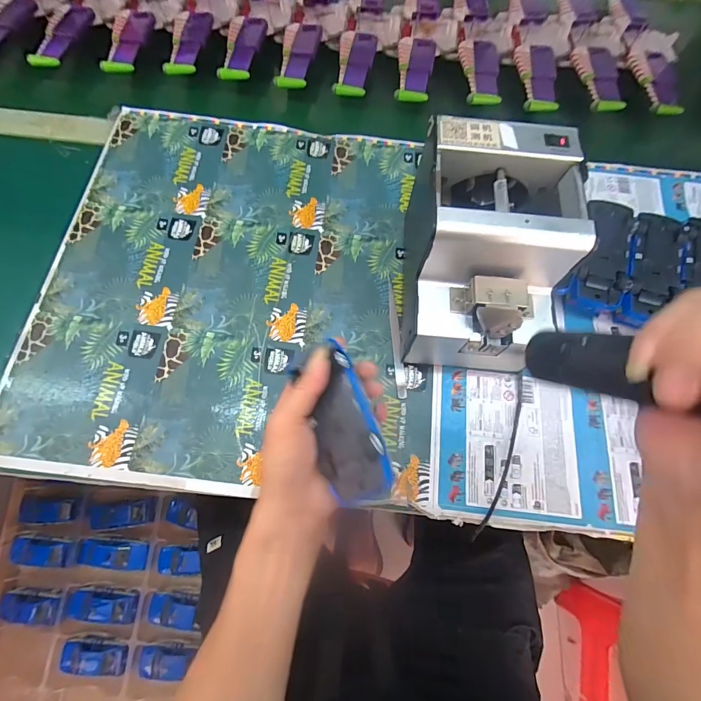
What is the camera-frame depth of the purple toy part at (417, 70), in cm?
51.4
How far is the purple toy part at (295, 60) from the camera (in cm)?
51.3
